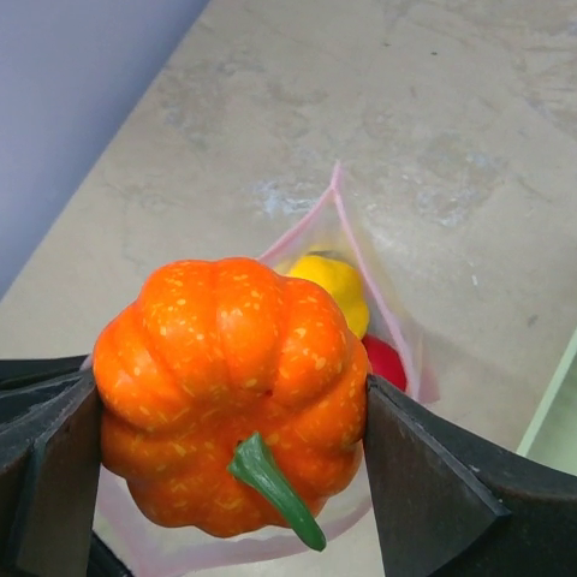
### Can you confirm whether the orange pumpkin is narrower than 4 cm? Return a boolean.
False

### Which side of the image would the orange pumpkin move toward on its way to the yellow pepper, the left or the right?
Right.

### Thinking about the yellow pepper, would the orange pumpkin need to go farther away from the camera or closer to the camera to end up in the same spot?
Farther.

